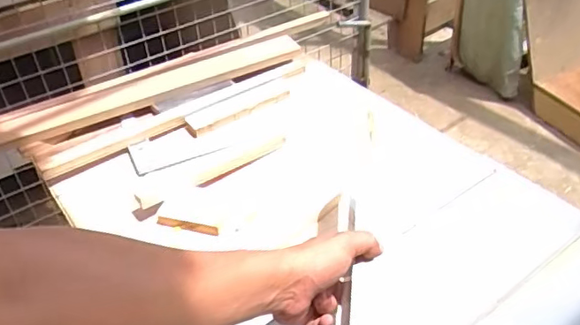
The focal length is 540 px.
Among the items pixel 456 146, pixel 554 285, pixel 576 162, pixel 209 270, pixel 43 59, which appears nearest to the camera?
pixel 209 270

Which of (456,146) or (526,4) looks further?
(526,4)

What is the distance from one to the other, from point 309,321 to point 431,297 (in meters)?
0.205

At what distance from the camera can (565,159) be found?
2280mm

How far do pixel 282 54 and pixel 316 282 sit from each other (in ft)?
2.253

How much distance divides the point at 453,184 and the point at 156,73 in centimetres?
59.7

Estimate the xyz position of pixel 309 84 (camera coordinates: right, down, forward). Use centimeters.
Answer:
(3.7, -15.1, 104.7)

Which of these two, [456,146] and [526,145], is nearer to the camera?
[456,146]

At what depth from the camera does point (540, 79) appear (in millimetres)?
2519

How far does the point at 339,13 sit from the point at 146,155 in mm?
1422

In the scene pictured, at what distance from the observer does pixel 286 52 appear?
109.9cm

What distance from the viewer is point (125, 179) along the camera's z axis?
0.905 m

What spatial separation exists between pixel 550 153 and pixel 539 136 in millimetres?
106

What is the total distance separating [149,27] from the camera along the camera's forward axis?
154.6cm

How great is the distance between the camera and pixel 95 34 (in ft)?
5.087

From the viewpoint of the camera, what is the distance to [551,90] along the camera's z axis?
2469mm

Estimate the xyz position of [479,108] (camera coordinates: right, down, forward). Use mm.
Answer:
(903, -259, 2591)

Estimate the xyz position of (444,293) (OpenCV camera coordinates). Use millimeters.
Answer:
(191, 163, 675)

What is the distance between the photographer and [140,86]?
104.7cm

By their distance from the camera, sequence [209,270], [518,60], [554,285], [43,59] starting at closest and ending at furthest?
1. [209,270]
2. [554,285]
3. [43,59]
4. [518,60]

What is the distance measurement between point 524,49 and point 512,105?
0.264 meters

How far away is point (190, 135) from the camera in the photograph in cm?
96.7

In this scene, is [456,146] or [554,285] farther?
[456,146]
